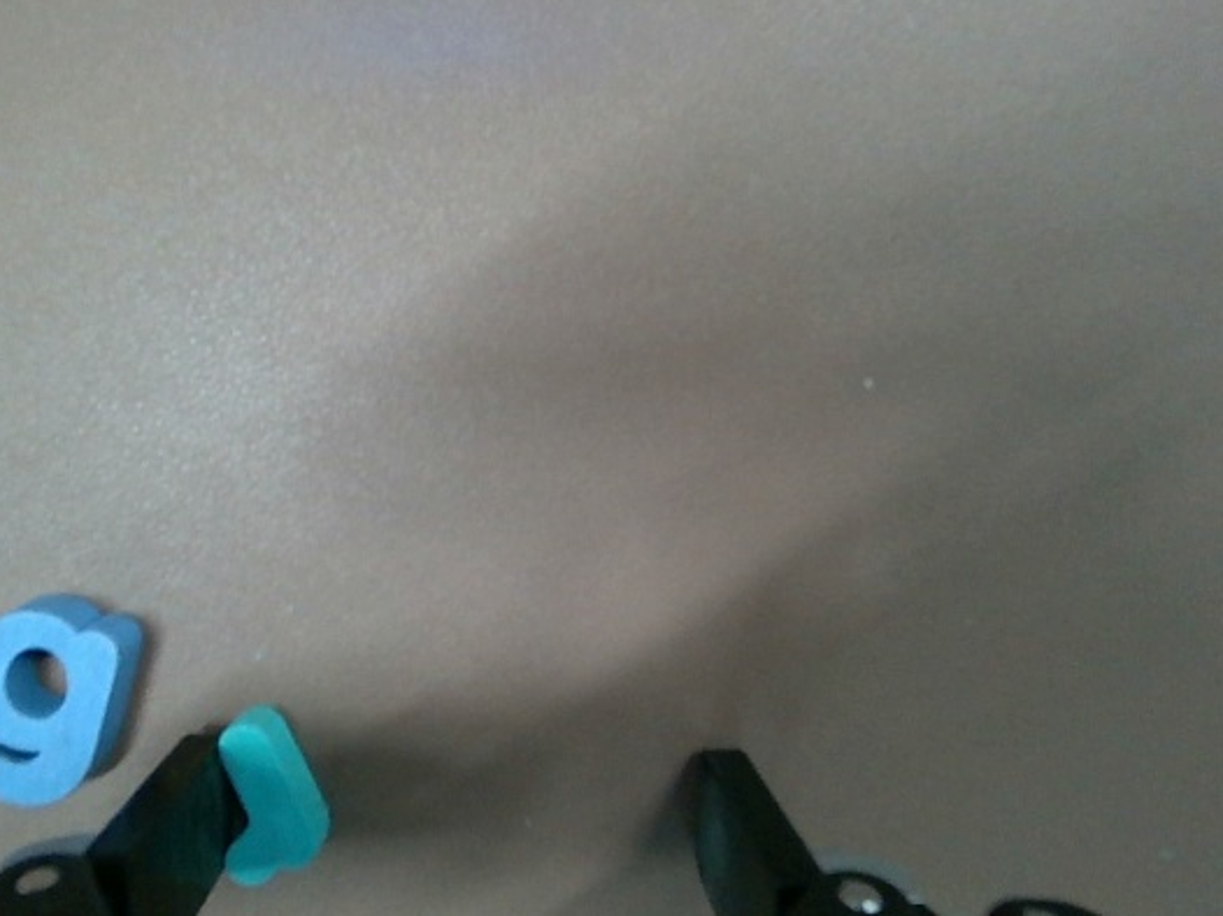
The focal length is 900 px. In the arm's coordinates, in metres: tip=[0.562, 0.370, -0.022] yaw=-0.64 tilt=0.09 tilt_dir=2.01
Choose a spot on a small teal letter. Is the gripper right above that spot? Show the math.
Small teal letter: at (275, 793)
Going straight down, the gripper lands at: (471, 768)
Error right in the picture: about -0.029 m
Error up in the picture: about 0.005 m (as if seen from straight overhead; perspective puts the point's pixel below the landing spot)
Picture right, in the arm's axes = (cos(yaw), sin(yaw)) = (cos(-0.64), sin(-0.64)) = (0.802, -0.597)
Picture up, in the arm's axes = (-sin(yaw), cos(yaw)) = (0.597, 0.802)
Move = error right * picture right + error up * picture up = -0.029 * (0.802, -0.597) + 0.005 * (0.597, 0.802) = (-0.020, 0.021) m
Goal = tip + move = (0.562, 0.370) + (-0.020, 0.021) = (0.542, 0.391) m
Length of the move = sqrt((-0.020)^2 + 0.021^2) = 0.029 m
Lined up (within 0.02 m)? 0.029 >= 0.02, so no
